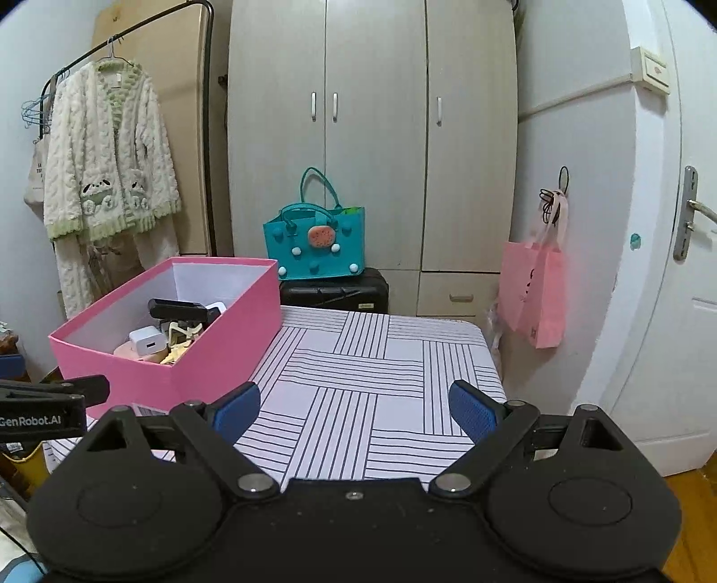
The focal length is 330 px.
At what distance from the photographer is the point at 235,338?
14.34 inches

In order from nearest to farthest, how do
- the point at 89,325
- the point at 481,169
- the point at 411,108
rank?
the point at 89,325 < the point at 411,108 < the point at 481,169

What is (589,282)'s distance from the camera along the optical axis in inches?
26.18

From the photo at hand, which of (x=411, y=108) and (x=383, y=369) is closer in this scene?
(x=383, y=369)

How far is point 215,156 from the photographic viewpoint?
3.636ft

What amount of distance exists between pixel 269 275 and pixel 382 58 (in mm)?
964

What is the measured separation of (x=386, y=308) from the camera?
42.40 inches

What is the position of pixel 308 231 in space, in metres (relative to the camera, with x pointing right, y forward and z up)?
(-0.133, 1.002, 0.243)

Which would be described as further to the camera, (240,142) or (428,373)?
(240,142)

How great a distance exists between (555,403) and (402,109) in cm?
106.0

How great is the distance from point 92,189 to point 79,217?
11.2cm

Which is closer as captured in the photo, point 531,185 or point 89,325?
point 89,325

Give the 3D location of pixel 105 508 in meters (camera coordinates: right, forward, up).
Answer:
(-0.044, 0.040, -0.036)

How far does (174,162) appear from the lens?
3.803 ft

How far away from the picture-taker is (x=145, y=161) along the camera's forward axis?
1008 millimetres

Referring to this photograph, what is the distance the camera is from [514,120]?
38.92 inches

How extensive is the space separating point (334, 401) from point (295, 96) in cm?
105.4

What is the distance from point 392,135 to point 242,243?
67.8 cm

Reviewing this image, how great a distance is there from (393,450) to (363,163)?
39.55 inches

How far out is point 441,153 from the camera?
1.061 m

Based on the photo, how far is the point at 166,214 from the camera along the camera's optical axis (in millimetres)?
1093

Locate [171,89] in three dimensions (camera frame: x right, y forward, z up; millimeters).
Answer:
(-751, 1010, 915)

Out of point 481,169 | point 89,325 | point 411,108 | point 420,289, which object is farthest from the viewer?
point 420,289
